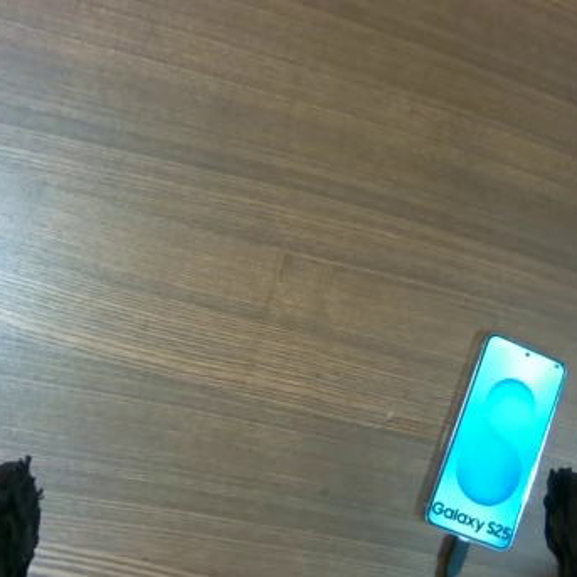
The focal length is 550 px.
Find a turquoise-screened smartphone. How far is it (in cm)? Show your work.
Position in the image: (517, 377)
Opposite edges: (465, 537), (528, 348)
Span in pixels = √((528 - 465)² + (537 - 348)²) = 199 px
Actual span ≈ 14.5 cm
Distance from the camera = focal length · actual span / span in pixels = 550 · 14.5 / 199 = 40.1 cm
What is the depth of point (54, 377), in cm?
35.1
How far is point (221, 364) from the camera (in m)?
0.373
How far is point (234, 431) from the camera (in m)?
0.370
